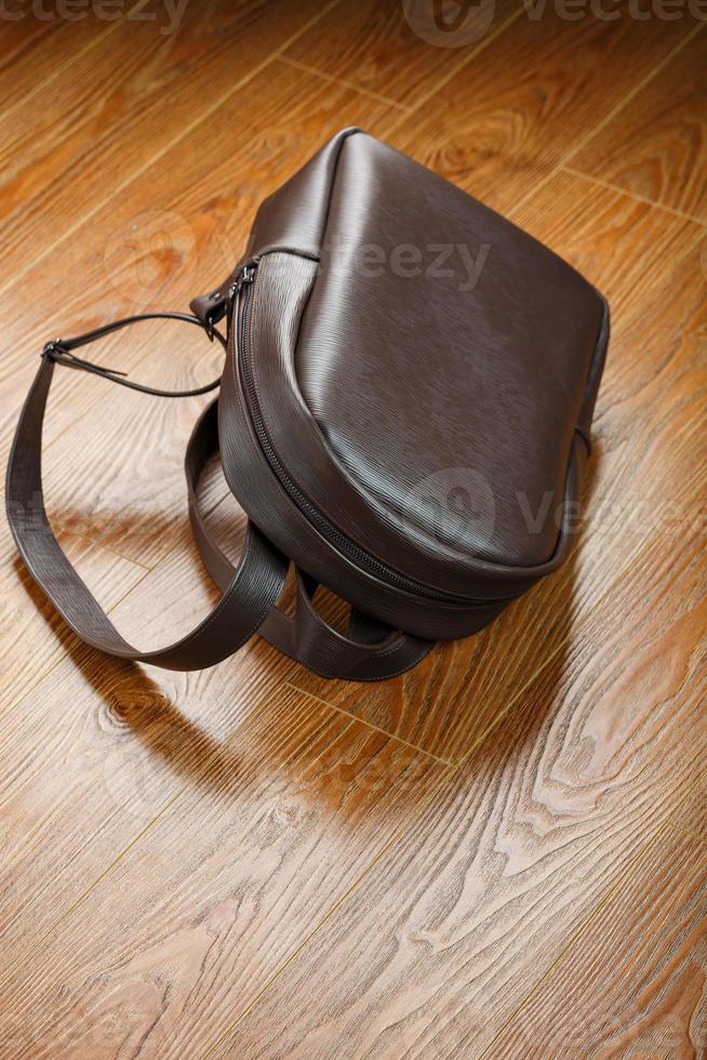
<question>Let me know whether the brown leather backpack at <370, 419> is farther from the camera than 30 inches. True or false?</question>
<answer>True</answer>
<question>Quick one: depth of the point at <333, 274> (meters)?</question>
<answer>1.262 meters</answer>
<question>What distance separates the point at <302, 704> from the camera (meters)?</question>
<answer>1.287 meters</answer>
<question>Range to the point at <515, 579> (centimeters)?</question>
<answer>123.5 centimeters</answer>
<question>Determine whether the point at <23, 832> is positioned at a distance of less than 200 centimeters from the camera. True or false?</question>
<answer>True</answer>
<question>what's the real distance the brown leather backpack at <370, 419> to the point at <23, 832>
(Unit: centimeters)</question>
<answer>35.3 centimeters</answer>
